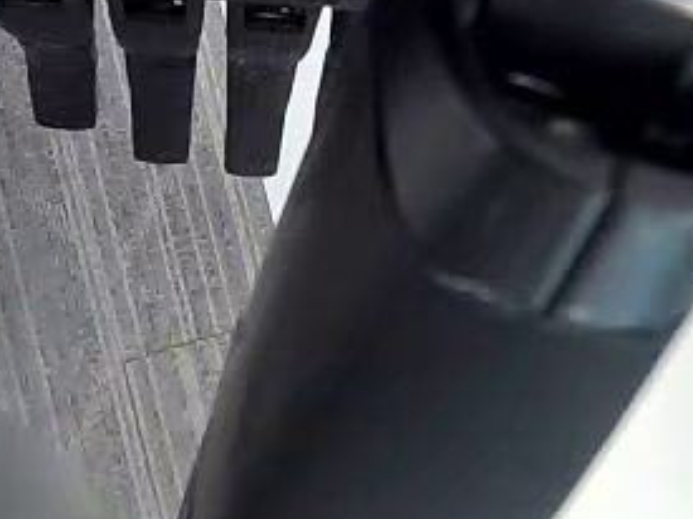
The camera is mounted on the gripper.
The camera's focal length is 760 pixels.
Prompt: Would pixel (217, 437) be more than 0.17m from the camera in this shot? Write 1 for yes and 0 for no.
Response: 0

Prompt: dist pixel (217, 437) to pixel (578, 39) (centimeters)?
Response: roughly 5.0cm

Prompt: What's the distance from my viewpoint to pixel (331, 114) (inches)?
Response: roughly 2.3in

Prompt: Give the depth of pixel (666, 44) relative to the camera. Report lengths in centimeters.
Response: roughly 5.4cm

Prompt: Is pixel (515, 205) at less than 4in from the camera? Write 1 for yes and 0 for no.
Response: 1

